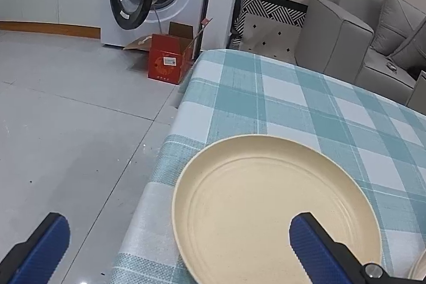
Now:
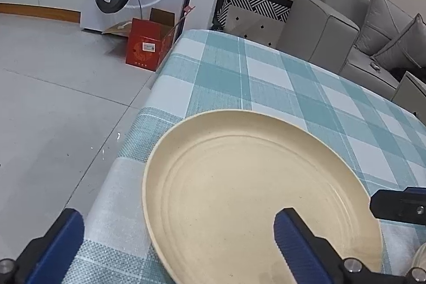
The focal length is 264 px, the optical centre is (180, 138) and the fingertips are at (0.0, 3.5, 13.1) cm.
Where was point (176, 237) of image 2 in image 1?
[200, 249]
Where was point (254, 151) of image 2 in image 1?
[269, 171]
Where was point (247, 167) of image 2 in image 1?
[263, 187]
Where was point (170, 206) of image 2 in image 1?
[196, 223]
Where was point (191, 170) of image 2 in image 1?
[212, 192]
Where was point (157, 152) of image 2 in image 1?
[183, 178]
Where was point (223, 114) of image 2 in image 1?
[241, 140]
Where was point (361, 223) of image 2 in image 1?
[363, 232]
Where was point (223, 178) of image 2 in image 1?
[241, 197]
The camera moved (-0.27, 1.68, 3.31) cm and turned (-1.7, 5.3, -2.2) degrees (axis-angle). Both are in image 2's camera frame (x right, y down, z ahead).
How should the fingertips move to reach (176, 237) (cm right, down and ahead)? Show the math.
In image 1: (200, 249)
Lens distortion: small
Corrected for the turn = (200, 249) rotated by (1.7, -5.3, 2.2) degrees = (171, 240)
Disparity in x = 171 - 176 = -5 px, too small to triangulate
Estimated depth ≈ 15.7 cm
Right of the camera ≈ -0.2 cm
Down from the camera ≈ 6.2 cm
From the fingertips = (right, down, depth) - fingertips = (-0.2, 6.2, 15.7) - (0.0, 3.5, 13.1) = (-0.2, 2.7, 2.6) cm
If I closed now, would that point be between the fingertips? no
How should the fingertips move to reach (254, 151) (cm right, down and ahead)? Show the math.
In image 1: (269, 171)
Lens distortion: too large to triangulate
Estimated depth ≈ 23.0 cm
Right of the camera ≈ 6.6 cm
Down from the camera ≈ 1.2 cm
From the fingertips = (right, down, depth) - fingertips = (6.6, 1.2, 23.0) - (0.0, 3.5, 13.1) = (6.6, -2.3, 9.9) cm
If I closed now, would that point be between the fingertips? no
